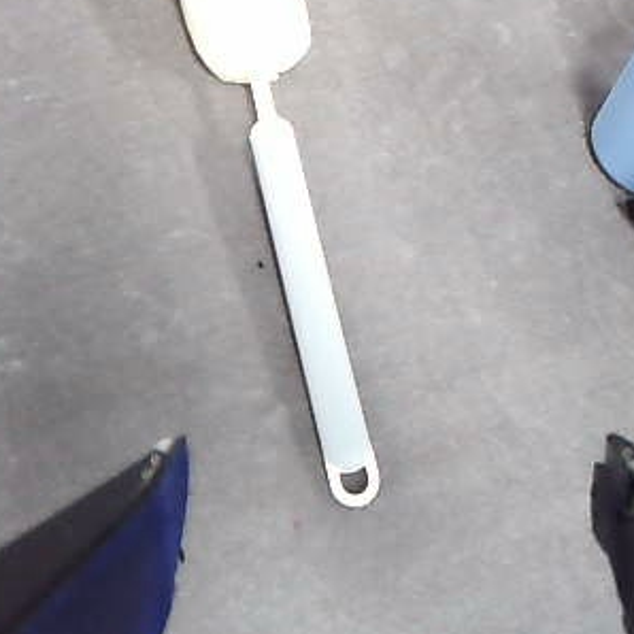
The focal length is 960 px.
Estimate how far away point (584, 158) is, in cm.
47.2
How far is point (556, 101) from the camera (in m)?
0.485
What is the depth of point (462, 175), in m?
0.451
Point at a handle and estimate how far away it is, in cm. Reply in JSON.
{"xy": [347, 454], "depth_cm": 37.1}
